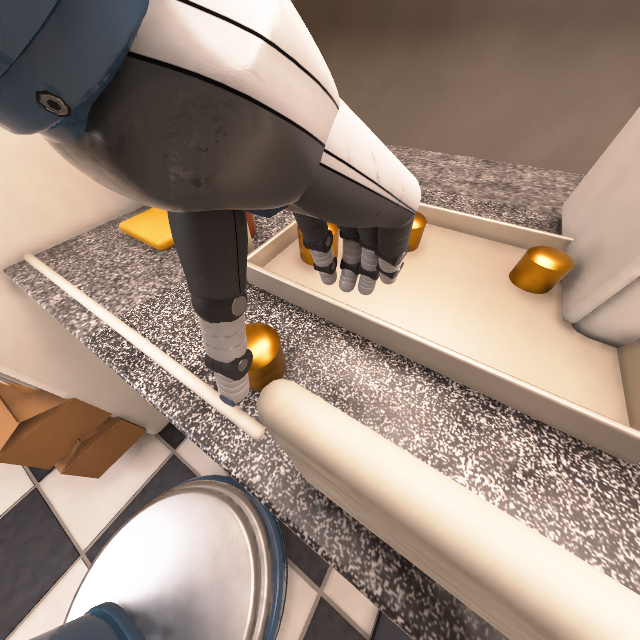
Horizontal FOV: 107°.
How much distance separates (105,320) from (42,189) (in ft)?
1.35

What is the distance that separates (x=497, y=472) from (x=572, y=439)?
11.7 cm

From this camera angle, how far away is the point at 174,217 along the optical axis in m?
0.11

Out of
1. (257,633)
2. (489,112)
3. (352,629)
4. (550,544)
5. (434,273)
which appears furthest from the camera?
(489,112)

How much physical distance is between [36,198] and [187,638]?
114.6cm

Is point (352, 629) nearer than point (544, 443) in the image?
No

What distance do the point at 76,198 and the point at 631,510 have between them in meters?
1.15

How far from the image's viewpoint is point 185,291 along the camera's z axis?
48.5cm

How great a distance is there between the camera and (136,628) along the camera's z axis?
1.989 feet

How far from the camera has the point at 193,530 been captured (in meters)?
0.73

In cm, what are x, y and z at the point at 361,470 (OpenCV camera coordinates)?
(1.3, 4.6, 7.1)

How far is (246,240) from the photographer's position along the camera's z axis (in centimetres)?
13.1

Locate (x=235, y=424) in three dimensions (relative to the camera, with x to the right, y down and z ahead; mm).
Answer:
(-115, 143, 319)

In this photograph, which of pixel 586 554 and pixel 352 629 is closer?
pixel 586 554

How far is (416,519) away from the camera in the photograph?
0.07 m

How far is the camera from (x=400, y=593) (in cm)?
22.1

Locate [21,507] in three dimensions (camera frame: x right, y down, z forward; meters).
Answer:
(-1.292, 0.811, 1.011)

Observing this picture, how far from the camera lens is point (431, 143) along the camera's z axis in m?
1.43

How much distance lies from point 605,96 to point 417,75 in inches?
32.88

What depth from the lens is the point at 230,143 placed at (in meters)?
0.05

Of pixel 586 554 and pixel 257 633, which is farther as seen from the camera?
pixel 257 633

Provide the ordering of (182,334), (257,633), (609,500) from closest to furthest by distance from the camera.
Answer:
(609,500)
(182,334)
(257,633)

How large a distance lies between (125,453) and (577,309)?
66.31 inches
